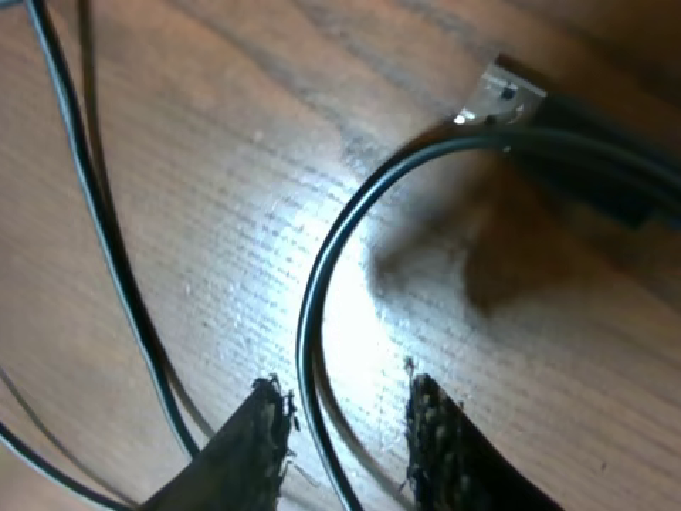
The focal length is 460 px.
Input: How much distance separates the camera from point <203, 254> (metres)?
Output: 0.130 metres
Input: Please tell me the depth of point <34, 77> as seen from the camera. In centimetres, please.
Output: 12.7 centimetres
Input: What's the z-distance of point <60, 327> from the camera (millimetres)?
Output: 165 millimetres
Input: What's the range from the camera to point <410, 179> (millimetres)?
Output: 103 millimetres
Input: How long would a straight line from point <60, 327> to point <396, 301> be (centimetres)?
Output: 12.7 centimetres
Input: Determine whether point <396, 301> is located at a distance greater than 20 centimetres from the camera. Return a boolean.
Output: false
